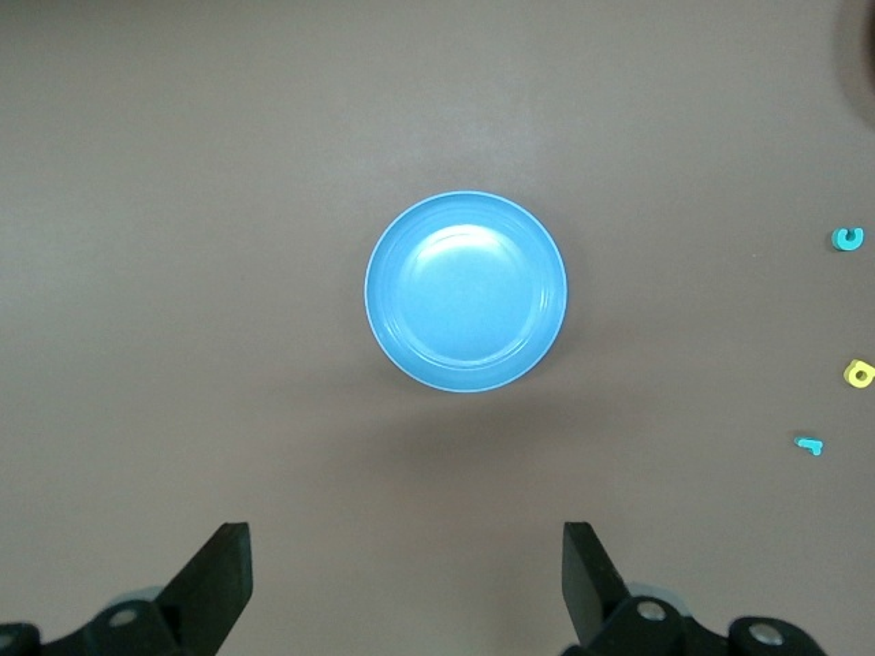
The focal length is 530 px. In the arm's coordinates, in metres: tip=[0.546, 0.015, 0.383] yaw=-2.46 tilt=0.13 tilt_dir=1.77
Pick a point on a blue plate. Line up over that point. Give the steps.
Blue plate: pixel (466, 287)
Spot straight below the gripper: (454, 318)
Gap right in the picture ≈ 0.013 m
Gap up in the picture ≈ 0.032 m
Picture right, in the arm's axes = (cos(yaw), sin(yaw)) = (cos(-2.46), sin(-2.46)) = (-0.777, -0.630)
Picture up, in the arm's axes = (-sin(yaw), cos(yaw)) = (0.630, -0.777)
Move = gap right · picture right + gap up · picture up = 0.013 · (-0.777, -0.630) + 0.032 · (0.630, -0.777) = (0.010, -0.033) m
Target = tip + move = (0.546, 0.015) + (0.010, -0.033) = (0.556, -0.018) m
Distance to move = √(0.010² + (-0.033)²) = 0.034 m
Lined up before moving (within 0.02 m)? 0.034 ≥ 0.02, so no
